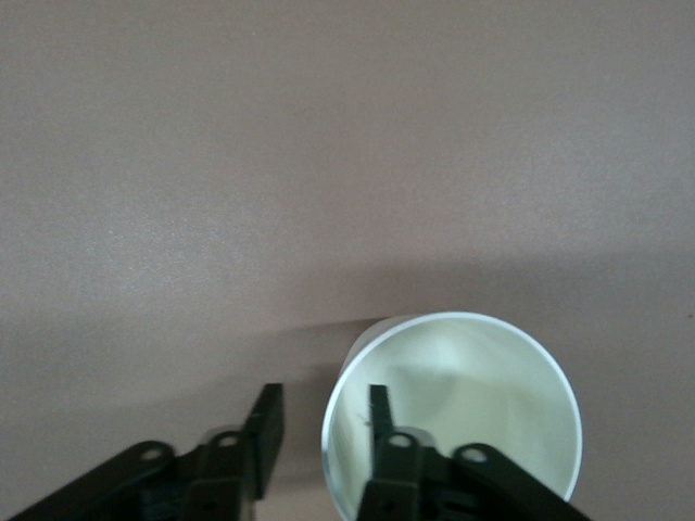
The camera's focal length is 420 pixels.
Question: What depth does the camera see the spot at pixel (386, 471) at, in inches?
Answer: 4.2 inches

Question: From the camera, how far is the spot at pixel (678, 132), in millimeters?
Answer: 214 millimeters

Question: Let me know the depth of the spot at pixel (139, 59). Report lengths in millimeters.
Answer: 199 millimeters

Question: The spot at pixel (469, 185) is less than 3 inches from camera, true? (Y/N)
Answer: N

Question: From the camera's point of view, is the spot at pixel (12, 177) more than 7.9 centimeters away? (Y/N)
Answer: Y

